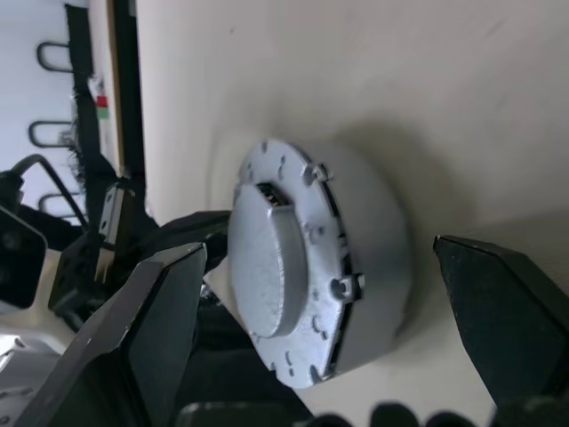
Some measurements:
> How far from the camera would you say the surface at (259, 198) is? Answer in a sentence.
It's 12.3 centimetres away.
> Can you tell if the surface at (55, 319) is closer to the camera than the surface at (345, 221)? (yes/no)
No
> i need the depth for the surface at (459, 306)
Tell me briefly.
Roughly 8.9 centimetres.
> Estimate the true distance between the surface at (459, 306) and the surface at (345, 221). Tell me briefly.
3.7 centimetres or so.
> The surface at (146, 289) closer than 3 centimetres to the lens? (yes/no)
No
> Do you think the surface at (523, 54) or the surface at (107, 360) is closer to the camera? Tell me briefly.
The surface at (107, 360), it seems.
